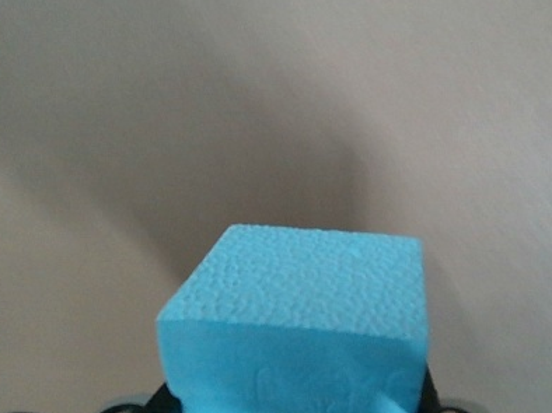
[request] What is the true 3D distance from the light blue block at x=297, y=324 to the surface at x=201, y=98?
[reply] 11.0 cm.
[request] What is the true 3D distance from the surface at x=517, y=380 to the surface at x=336, y=199?
[reply] 10.0 cm.
[request] What is the true 3D distance from the surface at x=450, y=310 to the surface at x=549, y=178?
[reply] 6.1 cm.
